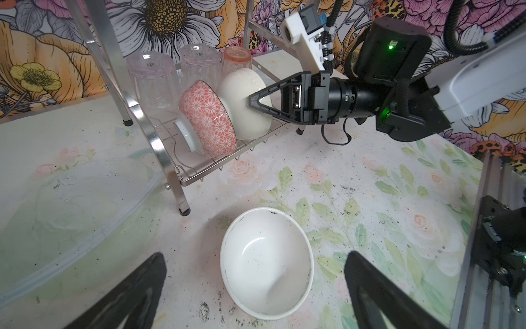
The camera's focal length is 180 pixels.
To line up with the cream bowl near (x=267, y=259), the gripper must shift right.
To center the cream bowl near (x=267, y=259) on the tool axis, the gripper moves 0.7 inches right and 6.5 inches down.
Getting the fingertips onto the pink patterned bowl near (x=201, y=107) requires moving 2.6 inches left, 1.4 inches up and 7.0 inches forward.
